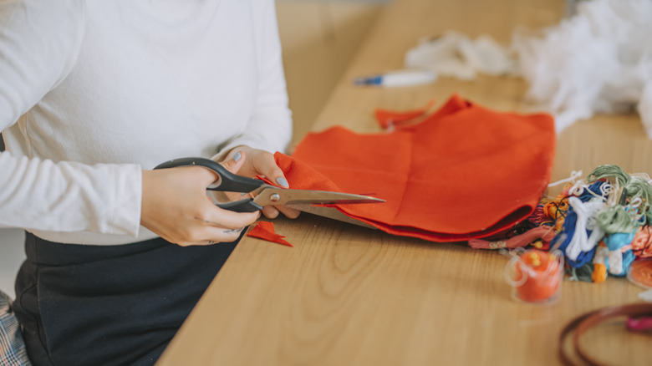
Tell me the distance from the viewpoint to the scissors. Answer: 0.905 m.
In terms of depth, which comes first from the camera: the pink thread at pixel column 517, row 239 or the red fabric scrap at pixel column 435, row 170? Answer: The pink thread.
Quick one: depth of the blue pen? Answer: 1.422 m.
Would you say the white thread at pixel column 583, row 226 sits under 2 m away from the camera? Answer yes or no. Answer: Yes.
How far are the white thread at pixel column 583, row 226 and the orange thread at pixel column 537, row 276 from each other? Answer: 0.071 m.
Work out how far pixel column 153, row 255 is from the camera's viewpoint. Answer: 1.032 m.
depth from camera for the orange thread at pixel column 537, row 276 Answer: 0.806 m.
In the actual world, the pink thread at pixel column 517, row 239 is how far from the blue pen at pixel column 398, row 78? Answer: 0.584 m.
